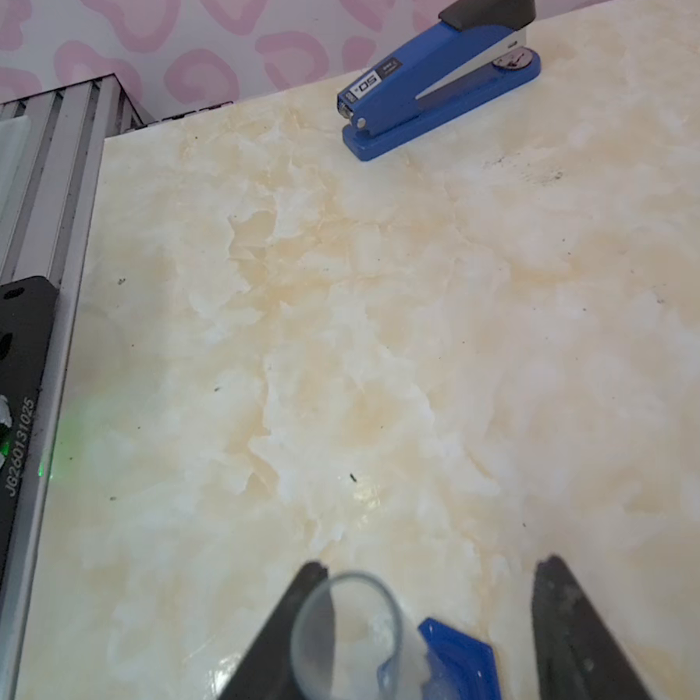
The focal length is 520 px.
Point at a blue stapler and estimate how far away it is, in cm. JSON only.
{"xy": [435, 72], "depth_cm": 33.2}
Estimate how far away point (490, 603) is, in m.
0.182
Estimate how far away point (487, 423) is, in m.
0.222
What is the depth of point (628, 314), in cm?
24.7
